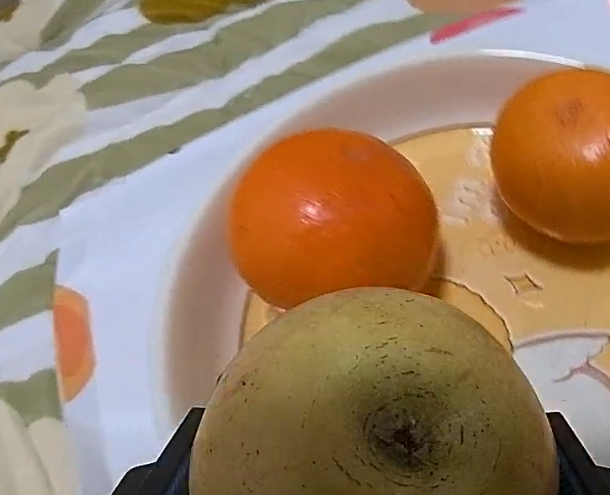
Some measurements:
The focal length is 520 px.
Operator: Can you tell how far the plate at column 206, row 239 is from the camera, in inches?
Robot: 6.6
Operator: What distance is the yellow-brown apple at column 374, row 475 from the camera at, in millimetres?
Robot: 65
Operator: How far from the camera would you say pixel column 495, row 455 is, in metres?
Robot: 0.068
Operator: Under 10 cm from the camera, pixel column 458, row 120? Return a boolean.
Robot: false
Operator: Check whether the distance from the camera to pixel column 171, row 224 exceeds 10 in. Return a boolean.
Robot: false
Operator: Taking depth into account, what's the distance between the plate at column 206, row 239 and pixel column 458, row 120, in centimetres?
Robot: 10.4
